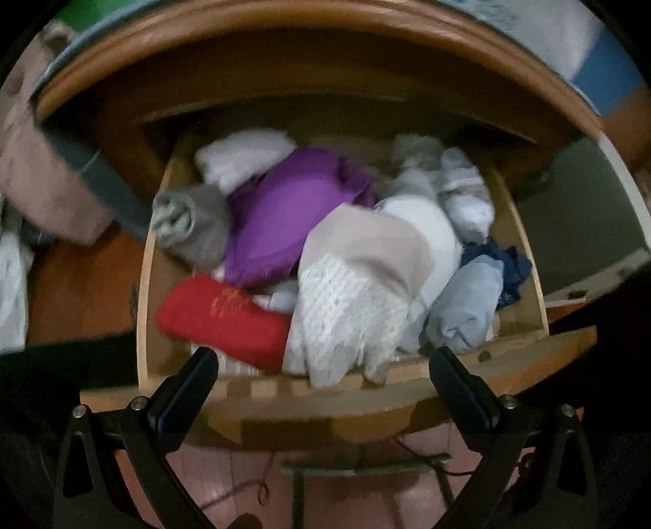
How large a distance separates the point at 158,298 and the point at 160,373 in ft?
0.170

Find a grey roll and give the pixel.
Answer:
(191,224)

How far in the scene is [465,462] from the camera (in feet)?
1.378

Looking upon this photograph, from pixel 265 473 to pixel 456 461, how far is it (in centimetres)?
45.8

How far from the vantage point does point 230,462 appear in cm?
42.2

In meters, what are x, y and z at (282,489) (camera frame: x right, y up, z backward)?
(-0.093, -0.478, -0.408)

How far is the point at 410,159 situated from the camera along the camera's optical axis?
329 mm

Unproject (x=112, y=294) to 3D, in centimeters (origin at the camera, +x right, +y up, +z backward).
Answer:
(-49.3, -3.9, -42.9)

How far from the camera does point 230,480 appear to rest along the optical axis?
0.406 metres

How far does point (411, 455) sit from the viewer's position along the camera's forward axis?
1.436 ft

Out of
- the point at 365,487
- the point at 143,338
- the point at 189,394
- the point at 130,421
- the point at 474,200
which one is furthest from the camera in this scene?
the point at 365,487

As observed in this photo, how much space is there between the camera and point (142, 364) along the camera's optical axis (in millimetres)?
118

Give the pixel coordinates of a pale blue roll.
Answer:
(468, 309)

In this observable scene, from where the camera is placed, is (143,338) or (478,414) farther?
(143,338)

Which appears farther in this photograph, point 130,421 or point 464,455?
point 464,455

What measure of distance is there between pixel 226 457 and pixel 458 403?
571 mm

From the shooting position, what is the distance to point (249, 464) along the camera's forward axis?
1.403ft

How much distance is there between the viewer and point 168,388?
0.242ft

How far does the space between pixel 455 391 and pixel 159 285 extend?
18.5cm

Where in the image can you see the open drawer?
(508, 358)
